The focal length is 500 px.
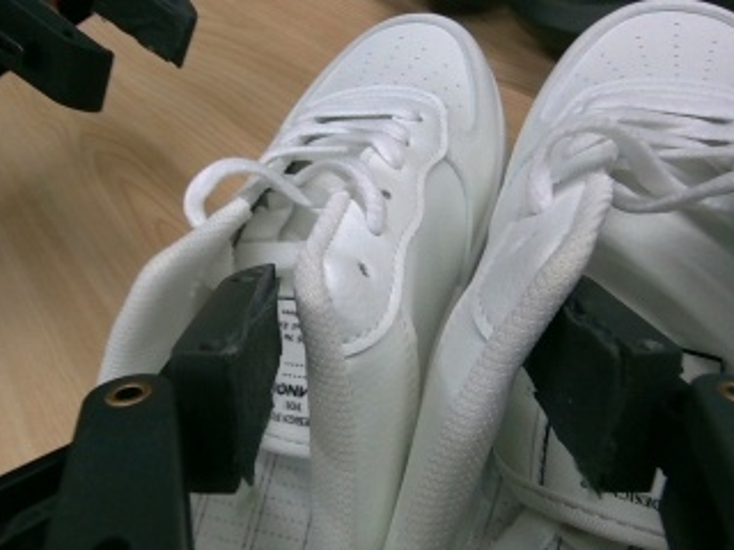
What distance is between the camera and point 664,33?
16.8 cm

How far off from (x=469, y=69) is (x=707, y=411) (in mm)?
153

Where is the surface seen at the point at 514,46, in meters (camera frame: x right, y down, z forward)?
(0.082, -0.126, 0.276)

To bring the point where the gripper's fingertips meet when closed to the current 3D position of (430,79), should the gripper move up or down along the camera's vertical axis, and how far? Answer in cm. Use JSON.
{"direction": "up", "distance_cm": 7.8}

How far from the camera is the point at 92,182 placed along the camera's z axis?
0.299 meters

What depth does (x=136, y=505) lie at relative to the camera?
1.93 inches

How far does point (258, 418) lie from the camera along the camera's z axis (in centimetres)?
7.9

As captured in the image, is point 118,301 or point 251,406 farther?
point 118,301

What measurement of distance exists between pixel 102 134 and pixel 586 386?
0.342 m

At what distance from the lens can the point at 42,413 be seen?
220 millimetres

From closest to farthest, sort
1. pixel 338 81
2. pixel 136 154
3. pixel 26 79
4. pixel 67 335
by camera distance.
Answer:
pixel 26 79
pixel 338 81
pixel 67 335
pixel 136 154

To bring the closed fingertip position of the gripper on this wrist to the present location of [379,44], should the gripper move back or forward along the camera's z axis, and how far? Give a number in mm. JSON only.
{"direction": "forward", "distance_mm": 88}

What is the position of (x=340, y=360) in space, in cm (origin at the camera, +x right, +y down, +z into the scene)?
(-0.4, 1.5, 8.5)

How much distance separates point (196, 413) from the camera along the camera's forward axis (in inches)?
2.68

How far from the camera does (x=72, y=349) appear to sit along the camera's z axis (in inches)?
9.27

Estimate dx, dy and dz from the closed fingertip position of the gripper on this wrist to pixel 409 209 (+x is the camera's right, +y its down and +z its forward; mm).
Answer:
(3, -22, 8)

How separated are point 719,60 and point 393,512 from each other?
162 millimetres

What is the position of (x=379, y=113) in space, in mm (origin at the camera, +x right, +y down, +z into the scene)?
(4, -54, 167)

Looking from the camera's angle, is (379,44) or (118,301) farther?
(118,301)

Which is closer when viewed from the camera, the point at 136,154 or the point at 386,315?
the point at 386,315

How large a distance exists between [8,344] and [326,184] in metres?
0.213

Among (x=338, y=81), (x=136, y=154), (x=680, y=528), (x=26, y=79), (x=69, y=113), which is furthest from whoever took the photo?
(x=69, y=113)

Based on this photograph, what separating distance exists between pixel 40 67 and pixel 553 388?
16.4cm

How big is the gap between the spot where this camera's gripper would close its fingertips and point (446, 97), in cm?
9.4

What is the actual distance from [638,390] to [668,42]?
5.84 inches

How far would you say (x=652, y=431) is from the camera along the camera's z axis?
0.070 metres

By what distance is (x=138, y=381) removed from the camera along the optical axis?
0.218 feet
